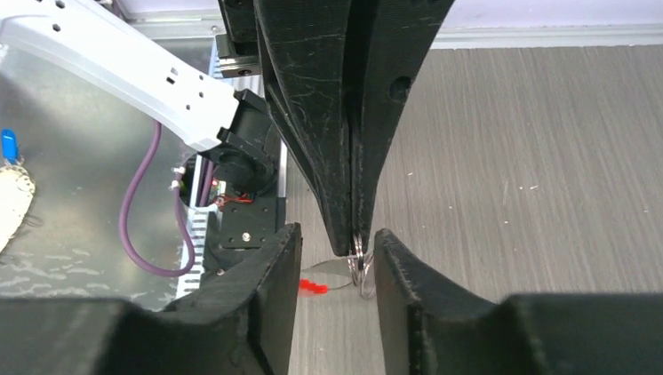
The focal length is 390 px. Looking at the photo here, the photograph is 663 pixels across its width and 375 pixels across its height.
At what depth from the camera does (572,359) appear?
0.031 m

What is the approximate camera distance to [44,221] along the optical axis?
0.511m

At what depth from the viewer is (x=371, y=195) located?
0.148m

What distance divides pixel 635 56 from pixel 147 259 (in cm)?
77.4

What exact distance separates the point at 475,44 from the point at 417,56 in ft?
1.908

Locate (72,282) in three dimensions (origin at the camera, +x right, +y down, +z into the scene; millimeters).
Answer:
(-318, 116, 478)

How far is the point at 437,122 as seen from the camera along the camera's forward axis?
21.64 inches

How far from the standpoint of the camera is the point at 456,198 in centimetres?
50.2

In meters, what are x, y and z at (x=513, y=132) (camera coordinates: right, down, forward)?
(0.259, -0.078, 0.538)

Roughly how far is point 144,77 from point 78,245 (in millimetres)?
281

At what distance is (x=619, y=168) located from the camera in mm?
509

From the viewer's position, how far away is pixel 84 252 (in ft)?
1.613

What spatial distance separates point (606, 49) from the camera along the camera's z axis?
1.935 feet

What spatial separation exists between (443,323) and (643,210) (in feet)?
1.929

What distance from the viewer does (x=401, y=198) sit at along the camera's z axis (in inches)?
19.92

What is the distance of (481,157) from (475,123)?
55 mm

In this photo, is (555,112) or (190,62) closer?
(555,112)

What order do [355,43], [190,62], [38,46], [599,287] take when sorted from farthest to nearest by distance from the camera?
[190,62], [599,287], [38,46], [355,43]

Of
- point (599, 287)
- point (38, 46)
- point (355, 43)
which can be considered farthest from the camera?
point (599, 287)

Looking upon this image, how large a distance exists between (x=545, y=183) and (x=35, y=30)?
56.2 cm

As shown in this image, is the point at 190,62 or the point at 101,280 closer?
the point at 101,280

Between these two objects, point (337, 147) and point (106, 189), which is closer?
point (337, 147)

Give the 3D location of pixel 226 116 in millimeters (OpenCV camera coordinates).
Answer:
(-105, -71, 388)
